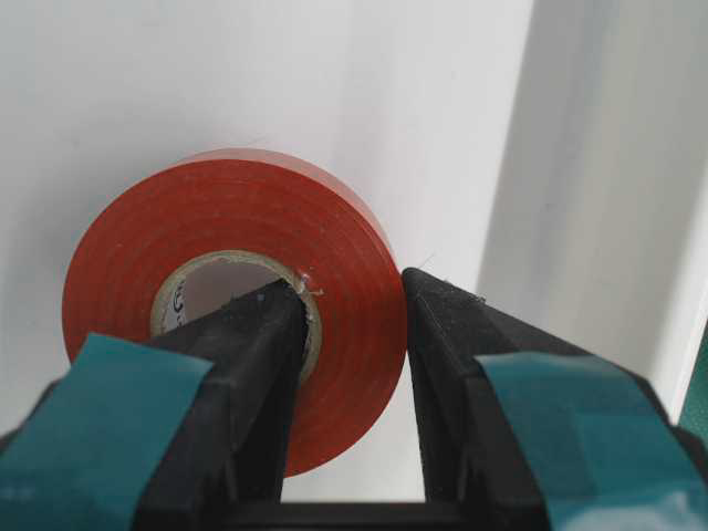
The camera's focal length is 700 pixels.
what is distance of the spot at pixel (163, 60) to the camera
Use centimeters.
17.0
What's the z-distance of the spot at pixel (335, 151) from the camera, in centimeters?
17.3
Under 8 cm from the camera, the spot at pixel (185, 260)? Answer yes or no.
No.
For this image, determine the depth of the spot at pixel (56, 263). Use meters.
0.183
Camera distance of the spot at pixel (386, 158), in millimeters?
173
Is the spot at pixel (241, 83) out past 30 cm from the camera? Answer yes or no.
No.
